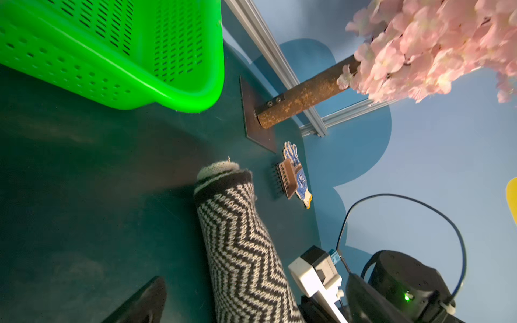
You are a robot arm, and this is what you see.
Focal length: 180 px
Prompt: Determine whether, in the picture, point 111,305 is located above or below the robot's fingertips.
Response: below

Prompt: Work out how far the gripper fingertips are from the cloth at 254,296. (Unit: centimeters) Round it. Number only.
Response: 10

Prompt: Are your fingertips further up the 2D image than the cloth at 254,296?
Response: yes

